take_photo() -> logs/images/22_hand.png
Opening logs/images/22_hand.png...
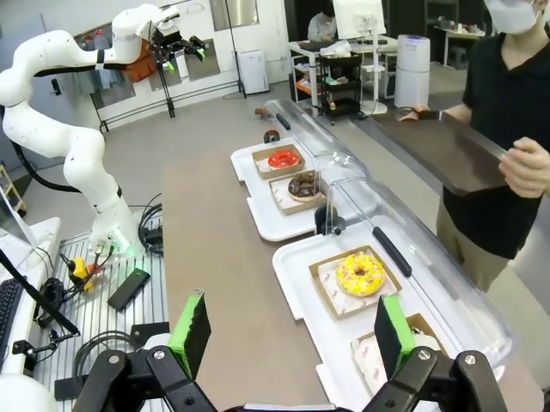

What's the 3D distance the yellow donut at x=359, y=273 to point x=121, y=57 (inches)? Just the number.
34.4

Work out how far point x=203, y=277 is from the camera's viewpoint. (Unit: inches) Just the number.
26.5

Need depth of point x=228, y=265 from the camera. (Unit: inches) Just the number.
27.2

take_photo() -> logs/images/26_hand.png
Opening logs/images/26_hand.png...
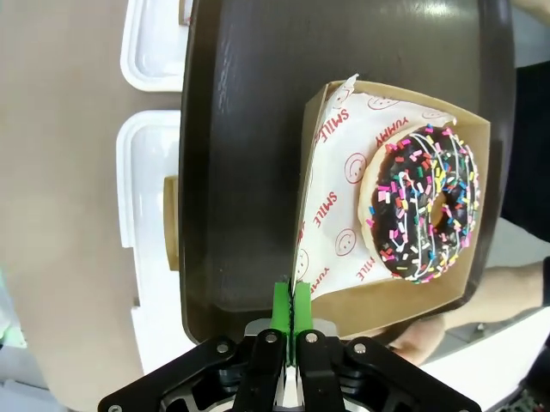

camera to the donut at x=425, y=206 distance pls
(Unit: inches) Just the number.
5.8

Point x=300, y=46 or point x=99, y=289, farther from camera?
point x=99, y=289

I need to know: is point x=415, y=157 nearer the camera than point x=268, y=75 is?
Yes

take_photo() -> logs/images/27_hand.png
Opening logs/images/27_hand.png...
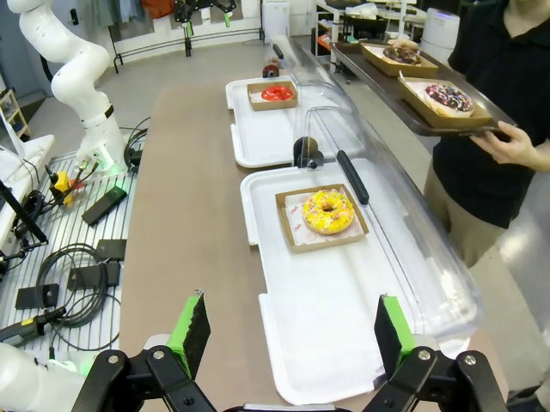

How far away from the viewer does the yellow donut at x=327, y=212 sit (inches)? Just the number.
22.0

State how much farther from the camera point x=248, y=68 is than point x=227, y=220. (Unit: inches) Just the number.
97.2

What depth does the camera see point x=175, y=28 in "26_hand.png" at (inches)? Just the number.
13.3

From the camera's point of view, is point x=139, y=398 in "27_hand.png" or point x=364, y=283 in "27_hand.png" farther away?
point x=364, y=283 in "27_hand.png"

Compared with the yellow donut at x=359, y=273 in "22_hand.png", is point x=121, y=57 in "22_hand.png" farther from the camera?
Yes

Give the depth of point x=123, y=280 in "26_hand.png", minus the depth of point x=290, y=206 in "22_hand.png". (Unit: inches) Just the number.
-14.8

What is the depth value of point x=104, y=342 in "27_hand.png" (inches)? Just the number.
22.4

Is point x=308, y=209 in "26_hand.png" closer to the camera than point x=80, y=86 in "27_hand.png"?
Yes

